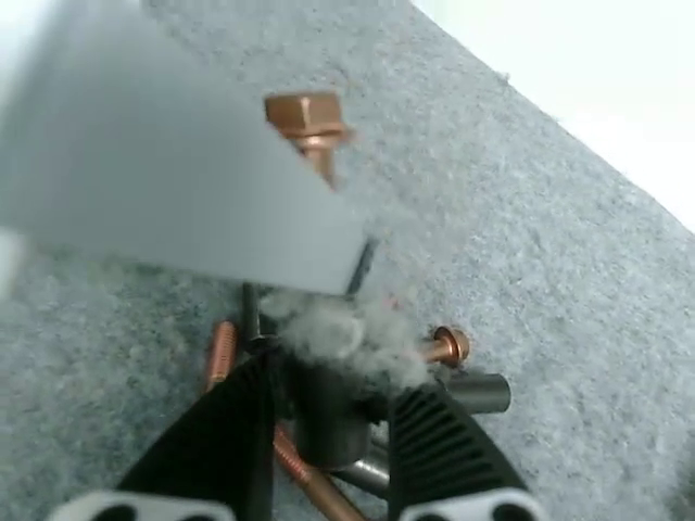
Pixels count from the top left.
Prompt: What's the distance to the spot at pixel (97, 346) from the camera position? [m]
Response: I'd estimate 0.180 m.

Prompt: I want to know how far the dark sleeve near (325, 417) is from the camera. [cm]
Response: 11.2 cm or so.

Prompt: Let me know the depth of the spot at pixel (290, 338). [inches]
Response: 4.4 in.

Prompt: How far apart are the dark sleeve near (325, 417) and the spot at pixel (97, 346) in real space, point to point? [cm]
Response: Looks like 11.2 cm.

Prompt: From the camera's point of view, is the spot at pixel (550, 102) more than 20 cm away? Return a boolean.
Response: True

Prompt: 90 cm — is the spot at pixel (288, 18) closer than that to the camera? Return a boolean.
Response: True

